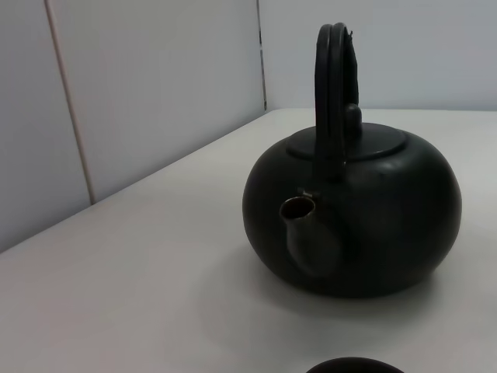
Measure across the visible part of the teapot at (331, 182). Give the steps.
Actual size ≈ 11.1 cm
Opposite edges: (251, 243), (402, 130)
Apparent size = √((402 - 251)² + (243 - 130)²) = 189 px
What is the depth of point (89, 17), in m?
0.439
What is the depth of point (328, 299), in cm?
28.0
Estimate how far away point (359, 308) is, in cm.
27.0
